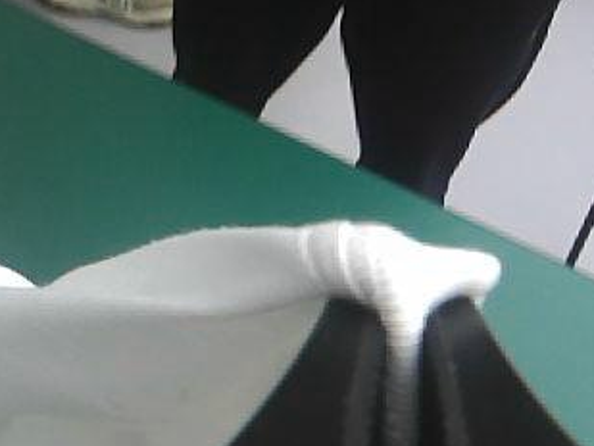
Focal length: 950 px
Query: Could you estimate how far the spot at pixel (383, 325) is from the camera?
Result: 107 millimeters
Query: Tell me how much more distant the spot at pixel (331, 120) is than the spot at pixel (335, 406).
Result: 1674 millimeters
Query: How much larger is the depth of the spot at pixel (425, 164) than that of the spot at pixel (502, 287)?
Result: 321 millimeters
Query: the spot at pixel (358, 345) further from lens than the spot at pixel (556, 266)
Result: no
Query: Say how far the spot at pixel (358, 345) is from the spot at pixel (425, 164).
Result: 948 millimeters
